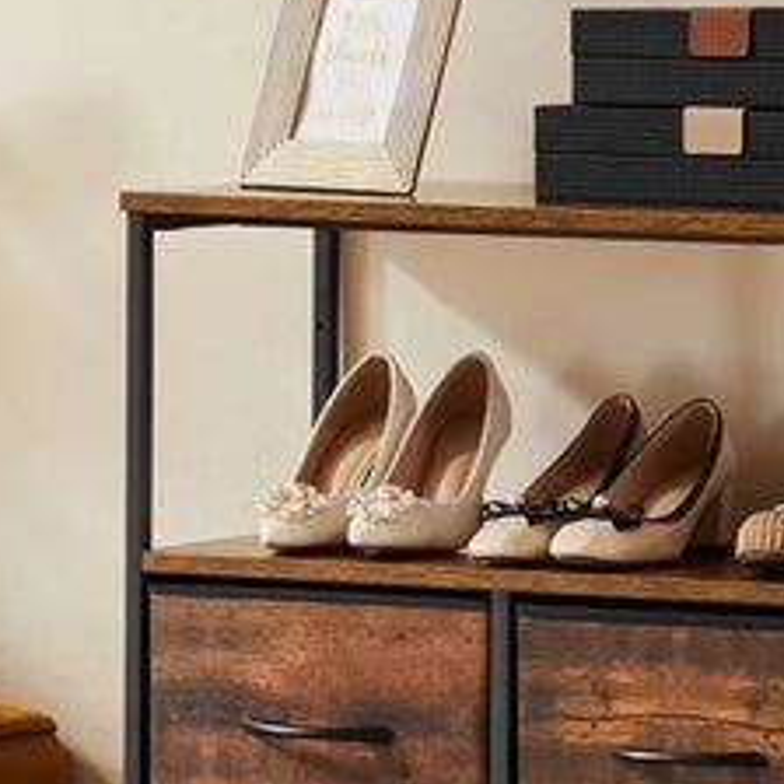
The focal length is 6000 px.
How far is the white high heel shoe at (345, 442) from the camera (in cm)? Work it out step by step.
Edges: (390, 356), (285, 552)
Physical size across the view ~ 20.6 cm
Size in pixels = sqrt((390 - 285)**2 + (552 - 356)**2) = 222 px
Distance = focal length * physical size / size in pixels = 6000 * 20.6 / 222 = 556.8 cm
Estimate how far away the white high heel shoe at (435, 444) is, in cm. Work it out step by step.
Edges: (492, 361), (362, 555)
Physical size across the view ~ 21.5 cm
Size in pixels = sqrt((492 - 362)**2 + (555 - 361)**2) = 234 px
Distance = focal length * physical size / size in pixels = 6000 * 21.5 / 234 = 551.3 cm
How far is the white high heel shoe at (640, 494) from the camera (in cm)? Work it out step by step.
Edges: (714, 401), (561, 565)
Physical size across the view ~ 20.2 cm
Size in pixels = sqrt((714 - 561)**2 + (565 - 401)**2) = 224 px
Distance = focal length * physical size / size in pixels = 6000 * 20.2 / 224 = 541.1 cm
